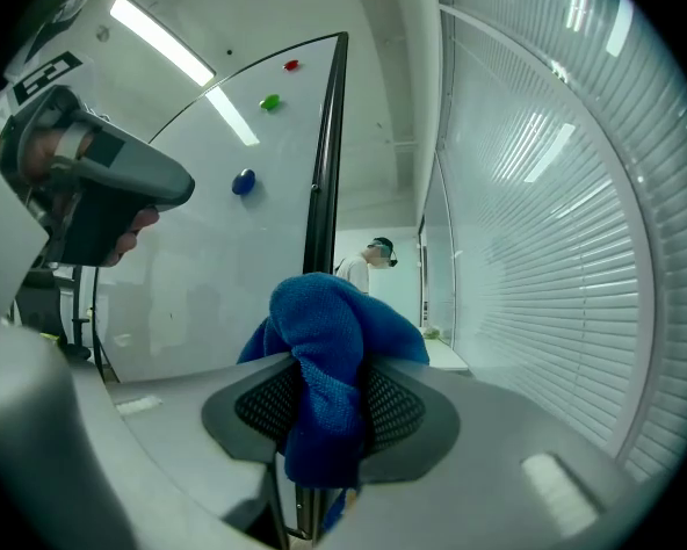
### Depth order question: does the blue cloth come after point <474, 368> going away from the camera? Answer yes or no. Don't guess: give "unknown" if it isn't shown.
No

